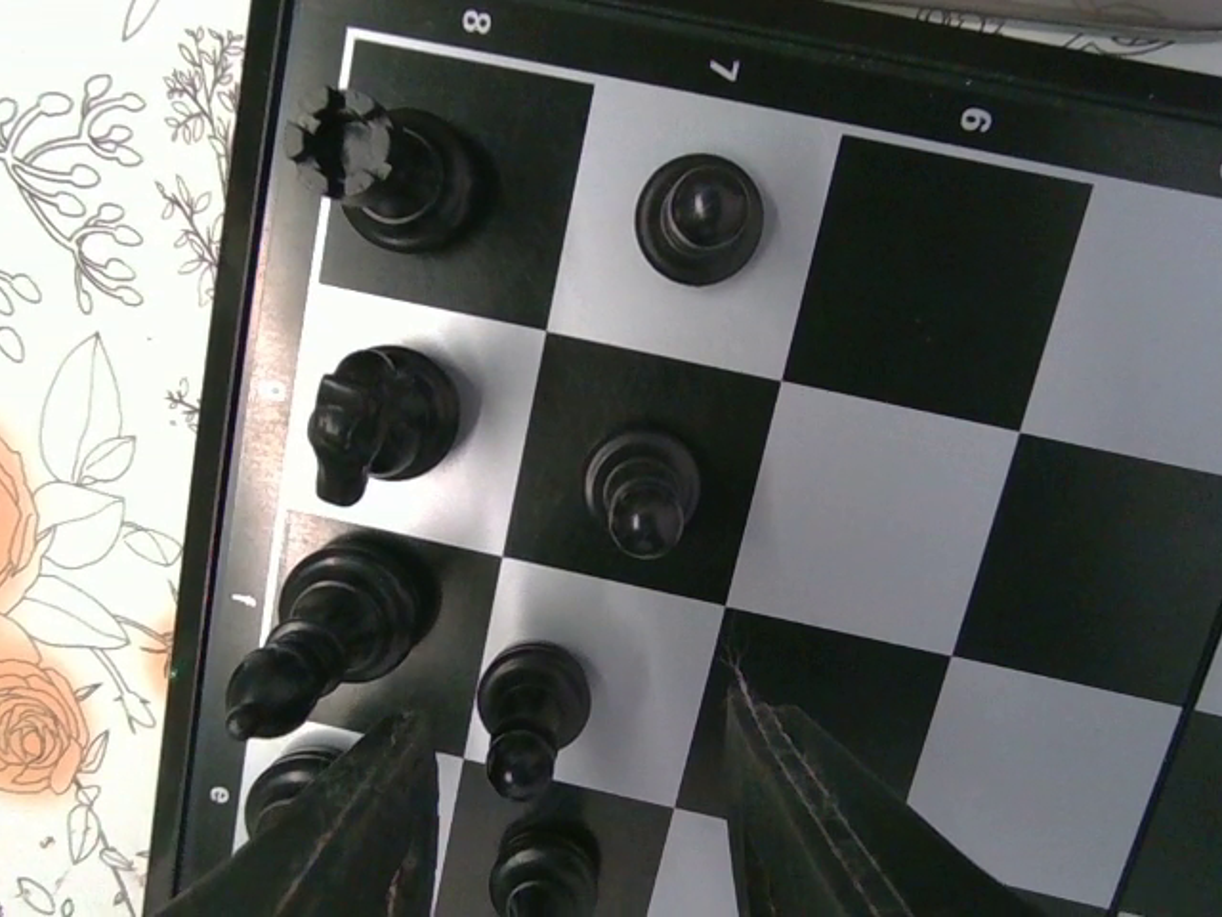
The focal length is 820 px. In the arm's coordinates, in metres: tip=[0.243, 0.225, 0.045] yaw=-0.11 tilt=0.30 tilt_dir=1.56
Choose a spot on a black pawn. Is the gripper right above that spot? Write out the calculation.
Black pawn: pixel (533, 702)
Where the gripper would land: (603, 683)
Error right in the image ≈ -0.009 m
Error up in the image ≈ 0.000 m
Image right, in the arm's axes = (cos(yaw), sin(yaw)) = (cos(-0.11), sin(-0.11)) = (0.994, -0.110)
Image up, in the arm's axes = (-sin(yaw), cos(yaw)) = (0.110, 0.994)
Move = error right × image right + error up × image up = -0.009 × (0.994, -0.110) + 0.000 × (0.110, 0.994) = (-0.009, 0.001) m
Target = tip + move = (0.243, 0.225) + (-0.009, 0.001) = (0.234, 0.226) m
Distance to move = √((-0.009)² + 0.001²) = 0.009 m
Lined up (within 0.02 m)? 0.009 < 0.02, so yes
